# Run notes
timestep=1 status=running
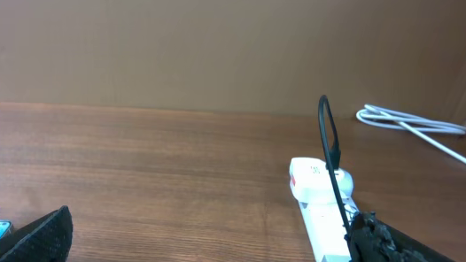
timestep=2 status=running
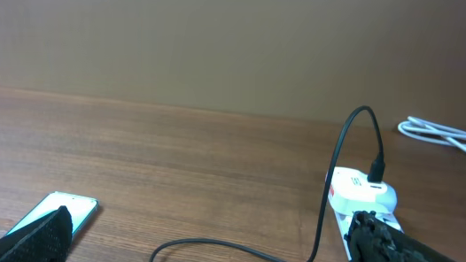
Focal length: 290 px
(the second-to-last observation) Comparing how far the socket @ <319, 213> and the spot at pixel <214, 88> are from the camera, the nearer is the socket @ <319, 213>.
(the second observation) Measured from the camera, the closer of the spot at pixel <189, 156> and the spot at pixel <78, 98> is the spot at pixel <189, 156>.
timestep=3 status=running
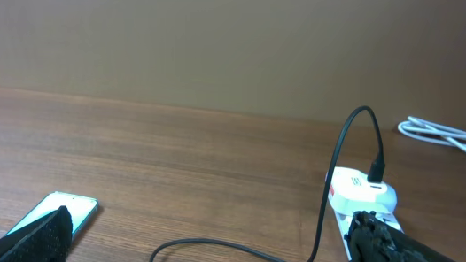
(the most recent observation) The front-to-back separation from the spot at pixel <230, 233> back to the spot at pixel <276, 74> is 0.268 m.
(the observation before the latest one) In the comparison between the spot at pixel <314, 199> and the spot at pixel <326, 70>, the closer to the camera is the spot at pixel <314, 199>.
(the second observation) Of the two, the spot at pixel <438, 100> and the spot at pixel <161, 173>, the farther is the spot at pixel <438, 100>.
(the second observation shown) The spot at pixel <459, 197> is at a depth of 0.450 m.
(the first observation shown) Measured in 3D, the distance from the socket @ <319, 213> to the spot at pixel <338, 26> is 0.398 m.
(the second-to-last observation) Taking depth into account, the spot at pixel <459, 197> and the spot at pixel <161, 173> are 0.440 m apart.
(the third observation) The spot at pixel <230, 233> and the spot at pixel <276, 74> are 0.371 m apart.
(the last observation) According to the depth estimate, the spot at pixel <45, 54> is 0.617 m from the camera.
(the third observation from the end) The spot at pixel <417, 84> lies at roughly 0.645 m from the camera.
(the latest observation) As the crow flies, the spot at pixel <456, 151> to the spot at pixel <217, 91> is 0.482 m.
